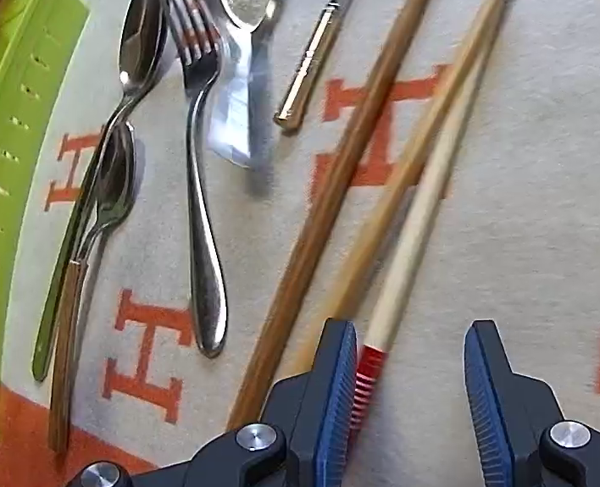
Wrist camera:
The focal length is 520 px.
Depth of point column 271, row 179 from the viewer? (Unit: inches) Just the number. 6.9
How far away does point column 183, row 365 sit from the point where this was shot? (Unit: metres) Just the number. 0.177
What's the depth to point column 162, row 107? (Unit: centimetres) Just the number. 22.4
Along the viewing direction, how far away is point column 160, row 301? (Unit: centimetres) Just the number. 19.1
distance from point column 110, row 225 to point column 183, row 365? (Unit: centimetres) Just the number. 7.7
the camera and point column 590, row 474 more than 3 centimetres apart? yes
